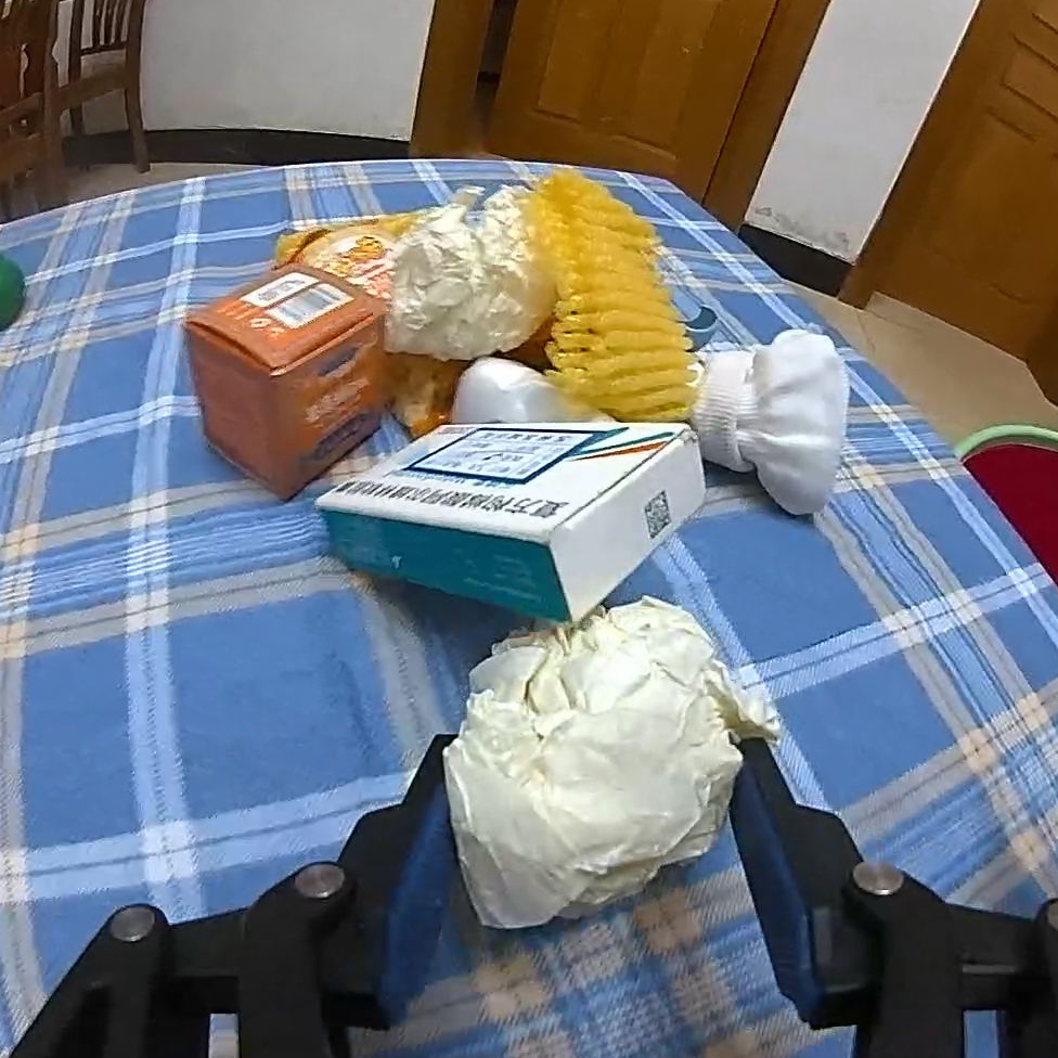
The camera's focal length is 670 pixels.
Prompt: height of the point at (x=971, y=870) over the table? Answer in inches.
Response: around 0.0 in

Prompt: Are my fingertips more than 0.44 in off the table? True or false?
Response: true

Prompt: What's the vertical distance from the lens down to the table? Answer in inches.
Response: around 5.7 in

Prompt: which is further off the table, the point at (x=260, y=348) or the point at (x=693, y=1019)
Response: the point at (x=260, y=348)

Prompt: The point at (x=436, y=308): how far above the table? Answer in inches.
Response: around 1.7 in

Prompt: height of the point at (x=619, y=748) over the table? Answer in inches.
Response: around 2.1 in

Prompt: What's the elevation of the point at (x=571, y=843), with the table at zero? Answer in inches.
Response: around 2.0 in

